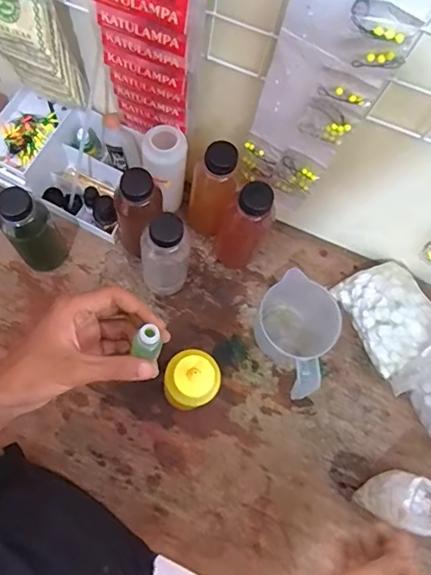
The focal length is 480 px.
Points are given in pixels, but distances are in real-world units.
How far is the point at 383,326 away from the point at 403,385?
7.6 centimetres

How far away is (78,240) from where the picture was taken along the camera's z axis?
736 millimetres

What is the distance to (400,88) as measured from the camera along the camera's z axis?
1.505 feet

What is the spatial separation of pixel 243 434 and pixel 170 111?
0.45m

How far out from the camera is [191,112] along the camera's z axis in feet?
1.93

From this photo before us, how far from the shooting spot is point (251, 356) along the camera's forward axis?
0.71m

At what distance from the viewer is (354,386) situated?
0.71 meters

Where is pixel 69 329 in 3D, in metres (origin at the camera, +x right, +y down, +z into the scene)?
(-0.116, 0.033, 0.372)

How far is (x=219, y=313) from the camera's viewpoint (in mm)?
725

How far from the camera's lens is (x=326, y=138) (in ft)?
1.64

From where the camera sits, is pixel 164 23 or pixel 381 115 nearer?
pixel 164 23

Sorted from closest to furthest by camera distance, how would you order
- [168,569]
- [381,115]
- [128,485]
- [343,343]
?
1. [381,115]
2. [128,485]
3. [343,343]
4. [168,569]

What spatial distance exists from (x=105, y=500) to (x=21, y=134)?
1.742ft

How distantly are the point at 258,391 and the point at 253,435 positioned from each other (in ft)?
0.20

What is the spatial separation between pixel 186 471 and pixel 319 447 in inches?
7.23

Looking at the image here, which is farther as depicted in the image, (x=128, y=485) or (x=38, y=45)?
(x=128, y=485)

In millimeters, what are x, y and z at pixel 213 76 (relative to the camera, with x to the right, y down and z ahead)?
(-4, -240, 531)

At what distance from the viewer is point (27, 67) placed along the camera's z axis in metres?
0.58

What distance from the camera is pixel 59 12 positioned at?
20.74 inches

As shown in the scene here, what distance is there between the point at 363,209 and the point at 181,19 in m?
0.39

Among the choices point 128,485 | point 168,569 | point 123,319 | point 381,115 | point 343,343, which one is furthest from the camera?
point 168,569

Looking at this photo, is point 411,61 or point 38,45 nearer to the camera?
point 411,61

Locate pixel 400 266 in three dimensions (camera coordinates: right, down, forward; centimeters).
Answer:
(26.7, -3.3, 73.3)
